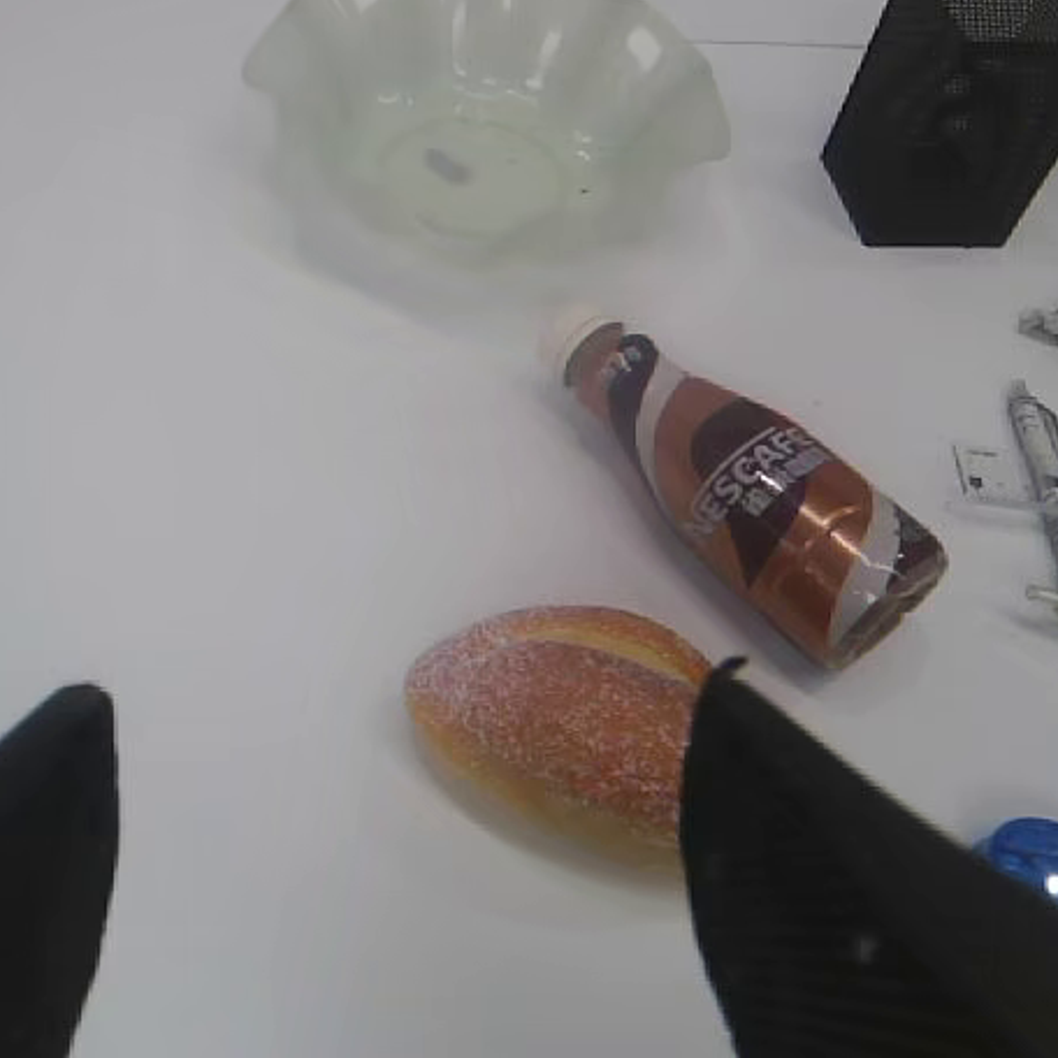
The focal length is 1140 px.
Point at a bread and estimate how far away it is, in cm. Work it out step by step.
Location: (564, 718)
Edge pixels: (531, 824), (567, 607)
Size in pixels = √((567 − 531)² + (824 − 607)²) = 220 px
True size ≈ 6.4 cm
Distance = focal length × true size ÷ size in pixels = 1140 × 6.4 ÷ 220 = 33.2 cm
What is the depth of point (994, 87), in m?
0.477
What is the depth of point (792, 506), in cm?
37.4
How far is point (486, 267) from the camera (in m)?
0.514
